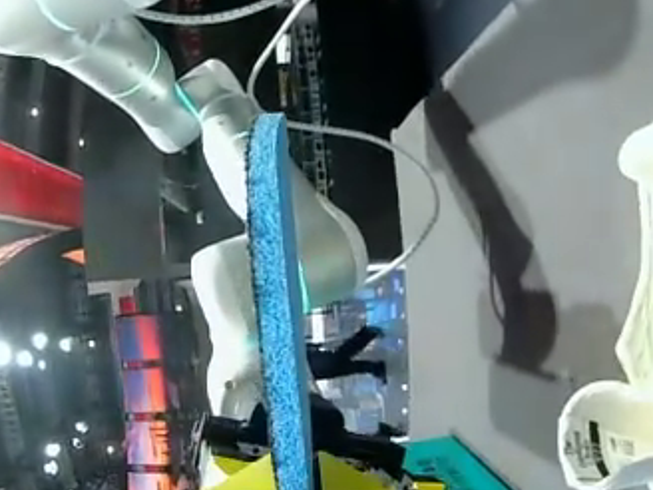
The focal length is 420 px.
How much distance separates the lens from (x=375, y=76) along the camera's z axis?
2407mm

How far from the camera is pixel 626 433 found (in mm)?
160

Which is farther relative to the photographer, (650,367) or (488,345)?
(488,345)

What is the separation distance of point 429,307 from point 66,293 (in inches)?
254.45

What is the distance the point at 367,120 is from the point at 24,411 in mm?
5593

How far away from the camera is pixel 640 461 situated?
0.403 feet

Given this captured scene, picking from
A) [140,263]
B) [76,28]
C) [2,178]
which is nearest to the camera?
[76,28]

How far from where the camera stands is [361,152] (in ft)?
7.580

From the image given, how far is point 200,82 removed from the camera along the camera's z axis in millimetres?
603

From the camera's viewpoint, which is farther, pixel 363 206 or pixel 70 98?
pixel 70 98

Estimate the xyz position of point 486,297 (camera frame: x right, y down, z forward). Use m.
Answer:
(0.225, 0.070, 0.560)

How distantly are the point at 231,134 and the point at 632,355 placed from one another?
51.3cm

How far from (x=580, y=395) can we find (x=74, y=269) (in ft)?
23.064

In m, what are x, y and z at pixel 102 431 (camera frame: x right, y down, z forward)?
(-3.731, 2.980, 5.771)

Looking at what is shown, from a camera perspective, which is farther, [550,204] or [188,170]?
[188,170]

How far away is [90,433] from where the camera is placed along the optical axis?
5.703 metres

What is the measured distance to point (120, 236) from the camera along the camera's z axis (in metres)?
2.154

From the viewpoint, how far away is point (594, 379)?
1.077 feet

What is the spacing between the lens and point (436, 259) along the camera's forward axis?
0.755 metres

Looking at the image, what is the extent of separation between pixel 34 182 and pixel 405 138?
5436 mm

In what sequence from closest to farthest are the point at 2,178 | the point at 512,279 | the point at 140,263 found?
the point at 512,279 → the point at 140,263 → the point at 2,178

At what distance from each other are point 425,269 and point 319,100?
1791 mm

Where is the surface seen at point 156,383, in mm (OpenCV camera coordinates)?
(-2701, 2132, 6022)
